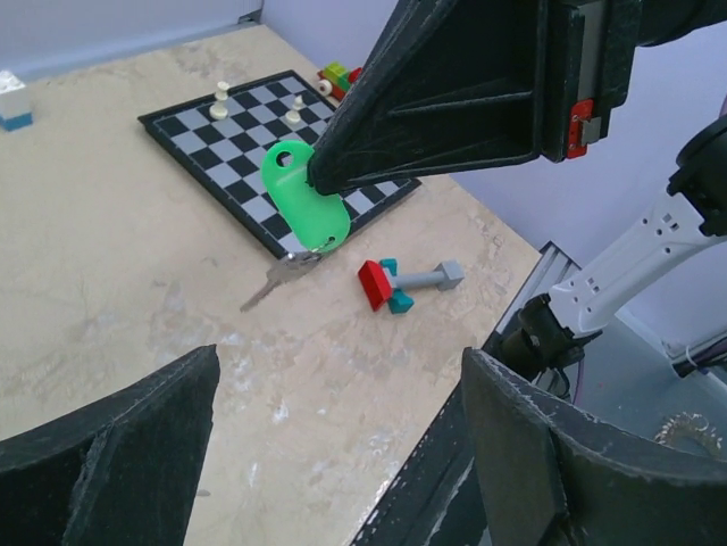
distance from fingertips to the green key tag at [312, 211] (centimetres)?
6.0 centimetres
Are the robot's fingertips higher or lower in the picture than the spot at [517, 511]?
higher
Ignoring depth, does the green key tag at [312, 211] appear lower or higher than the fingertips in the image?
higher
